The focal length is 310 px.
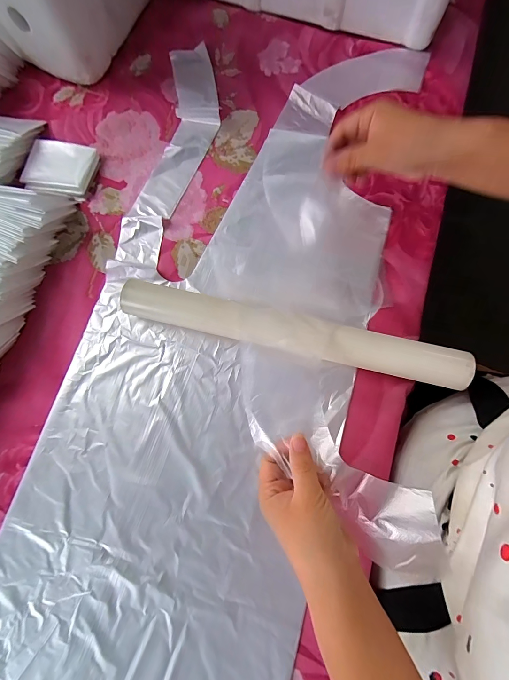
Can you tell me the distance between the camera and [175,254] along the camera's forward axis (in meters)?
0.370

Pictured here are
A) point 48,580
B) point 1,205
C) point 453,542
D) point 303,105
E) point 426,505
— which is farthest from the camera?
point 303,105

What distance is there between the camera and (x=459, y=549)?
23.5 centimetres

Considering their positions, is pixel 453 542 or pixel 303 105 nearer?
pixel 453 542

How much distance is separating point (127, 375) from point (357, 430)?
25.3 cm

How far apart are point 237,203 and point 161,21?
30.9cm

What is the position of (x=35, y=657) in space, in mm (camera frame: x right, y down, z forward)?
(-199, 288, 278)

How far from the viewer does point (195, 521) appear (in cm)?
30.4

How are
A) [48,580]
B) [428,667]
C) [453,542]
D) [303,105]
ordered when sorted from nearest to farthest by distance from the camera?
1. [453,542]
2. [428,667]
3. [48,580]
4. [303,105]

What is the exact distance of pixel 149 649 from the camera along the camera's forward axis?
278 mm

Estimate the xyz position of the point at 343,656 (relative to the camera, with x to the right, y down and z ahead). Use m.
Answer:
(0.059, 0.208, 0.202)

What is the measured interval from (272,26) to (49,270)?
0.451 meters

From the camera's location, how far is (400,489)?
231 mm

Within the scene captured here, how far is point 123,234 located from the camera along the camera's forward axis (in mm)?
371

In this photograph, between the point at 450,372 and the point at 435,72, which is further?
the point at 435,72

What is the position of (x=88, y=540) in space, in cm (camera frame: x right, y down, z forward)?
(-16.4, 19.7, 30.2)

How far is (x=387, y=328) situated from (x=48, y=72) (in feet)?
1.845

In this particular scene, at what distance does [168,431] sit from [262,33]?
54.4cm

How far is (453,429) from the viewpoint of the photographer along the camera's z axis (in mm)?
316

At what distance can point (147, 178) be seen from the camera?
391mm

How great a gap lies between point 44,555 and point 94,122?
20.10 inches

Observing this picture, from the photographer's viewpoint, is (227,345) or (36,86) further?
(36,86)

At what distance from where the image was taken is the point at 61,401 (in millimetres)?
332
